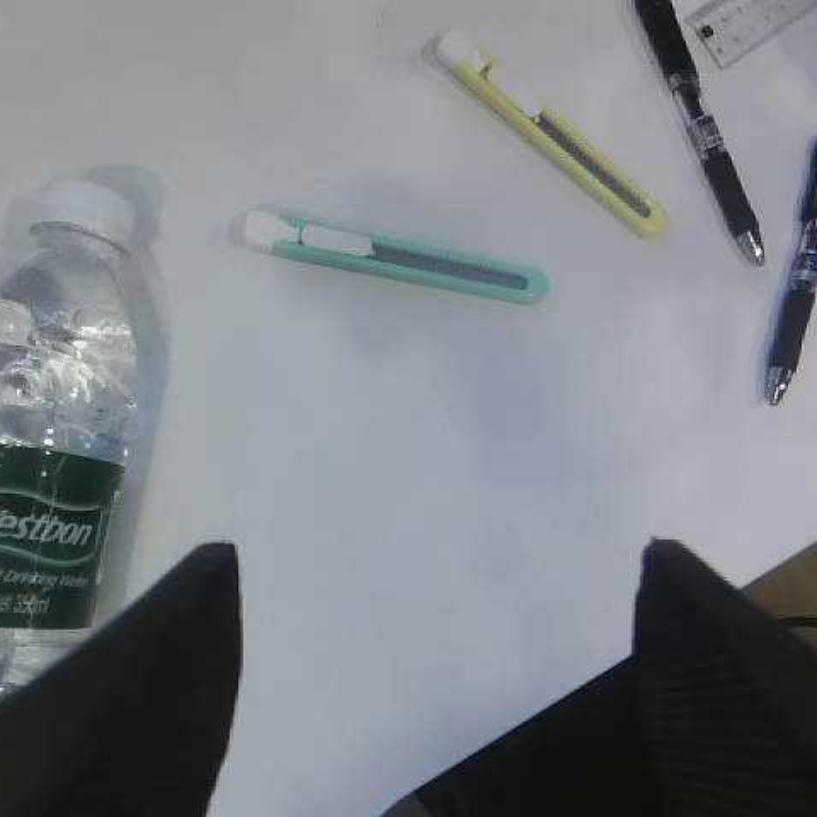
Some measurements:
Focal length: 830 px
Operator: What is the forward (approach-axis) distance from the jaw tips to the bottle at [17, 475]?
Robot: 127 millimetres
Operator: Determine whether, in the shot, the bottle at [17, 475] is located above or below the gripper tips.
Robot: above
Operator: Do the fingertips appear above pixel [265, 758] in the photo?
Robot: yes
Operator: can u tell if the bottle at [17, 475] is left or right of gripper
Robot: left
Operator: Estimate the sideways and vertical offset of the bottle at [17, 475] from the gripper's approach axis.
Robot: left: 127 millimetres, down: 46 millimetres
